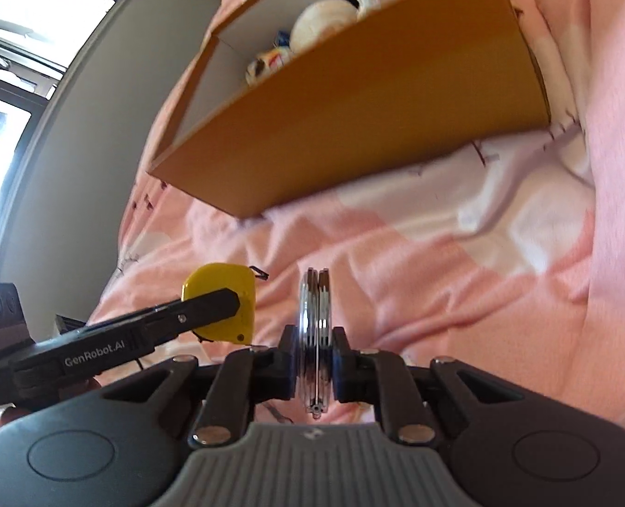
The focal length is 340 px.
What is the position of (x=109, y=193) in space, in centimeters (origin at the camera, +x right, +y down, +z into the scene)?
(-84.3, -24.7, 124.6)

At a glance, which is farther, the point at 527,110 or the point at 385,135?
the point at 385,135

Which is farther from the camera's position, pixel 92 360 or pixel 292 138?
pixel 292 138

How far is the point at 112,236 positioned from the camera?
125.0 cm

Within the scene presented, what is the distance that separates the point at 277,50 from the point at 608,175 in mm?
342

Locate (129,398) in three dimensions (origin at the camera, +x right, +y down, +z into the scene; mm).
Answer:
(-42, 34, 67)

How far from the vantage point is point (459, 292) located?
19.2 cm

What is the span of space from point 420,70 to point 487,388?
15.0 cm

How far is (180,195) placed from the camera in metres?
0.467

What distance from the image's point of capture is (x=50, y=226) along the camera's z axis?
3.506 feet

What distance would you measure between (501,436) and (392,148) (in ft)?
0.628

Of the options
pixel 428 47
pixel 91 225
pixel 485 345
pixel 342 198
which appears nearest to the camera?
pixel 428 47

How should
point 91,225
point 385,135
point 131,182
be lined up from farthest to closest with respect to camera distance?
point 131,182
point 91,225
point 385,135

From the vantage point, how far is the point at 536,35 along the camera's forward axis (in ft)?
0.560

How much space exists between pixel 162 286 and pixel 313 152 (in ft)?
0.841

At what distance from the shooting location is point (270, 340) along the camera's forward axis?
286 millimetres

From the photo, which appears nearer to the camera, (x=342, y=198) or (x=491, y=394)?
(x=491, y=394)

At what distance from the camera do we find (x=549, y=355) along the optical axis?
129 mm

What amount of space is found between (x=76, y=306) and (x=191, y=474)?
142.9 centimetres

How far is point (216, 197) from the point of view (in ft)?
1.035

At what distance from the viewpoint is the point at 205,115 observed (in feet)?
1.103

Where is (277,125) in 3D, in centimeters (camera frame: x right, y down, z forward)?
(-2.2, -8.2, 21.2)

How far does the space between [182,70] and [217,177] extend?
159.6 centimetres
